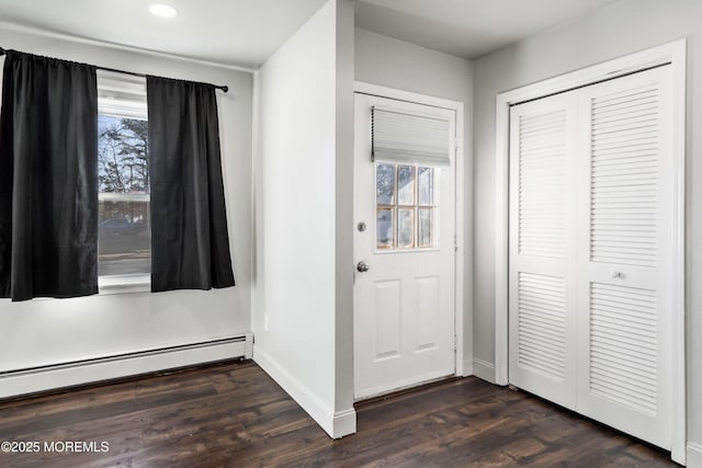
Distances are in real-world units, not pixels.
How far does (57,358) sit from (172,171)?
5.08ft

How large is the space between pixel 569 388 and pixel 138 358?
3.03 metres

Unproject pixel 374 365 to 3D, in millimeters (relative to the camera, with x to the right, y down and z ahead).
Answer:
(161, 896, 2869)

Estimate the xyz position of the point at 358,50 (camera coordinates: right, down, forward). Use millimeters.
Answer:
(47, -1199, 2758)

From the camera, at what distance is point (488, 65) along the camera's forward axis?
10.4 ft

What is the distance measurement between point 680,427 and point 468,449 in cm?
104

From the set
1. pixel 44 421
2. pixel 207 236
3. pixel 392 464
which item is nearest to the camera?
pixel 392 464

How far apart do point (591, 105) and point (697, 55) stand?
0.54 m

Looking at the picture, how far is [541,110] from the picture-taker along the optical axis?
282 centimetres

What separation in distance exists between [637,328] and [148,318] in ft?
10.8

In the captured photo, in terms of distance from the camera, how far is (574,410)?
263 centimetres

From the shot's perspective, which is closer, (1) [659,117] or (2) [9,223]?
(1) [659,117]

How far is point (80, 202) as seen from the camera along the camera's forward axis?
2.93 metres

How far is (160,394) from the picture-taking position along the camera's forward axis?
2922 mm

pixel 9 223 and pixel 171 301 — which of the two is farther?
pixel 171 301

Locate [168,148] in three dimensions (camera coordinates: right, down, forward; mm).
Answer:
(-1389, -651, 3205)

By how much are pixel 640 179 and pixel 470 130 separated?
126 cm

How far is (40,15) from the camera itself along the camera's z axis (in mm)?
2580

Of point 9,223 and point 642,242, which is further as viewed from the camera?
point 9,223

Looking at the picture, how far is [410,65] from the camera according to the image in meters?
2.98

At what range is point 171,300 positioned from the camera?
3.35m

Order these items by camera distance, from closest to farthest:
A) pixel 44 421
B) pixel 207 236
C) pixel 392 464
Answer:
pixel 392 464
pixel 44 421
pixel 207 236

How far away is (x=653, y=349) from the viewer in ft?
7.39
